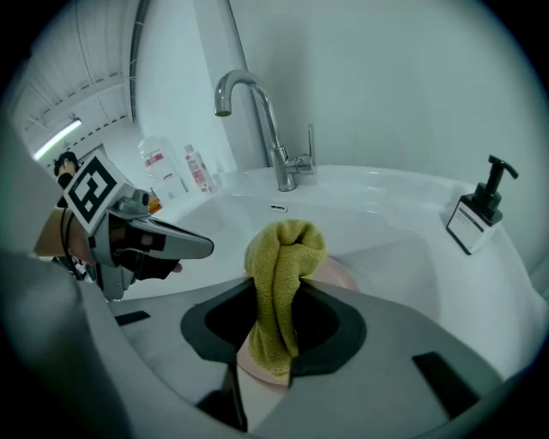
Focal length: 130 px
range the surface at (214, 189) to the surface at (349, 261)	20.7 inches
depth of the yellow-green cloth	3.1 inches
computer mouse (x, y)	Can't see any computer mouse
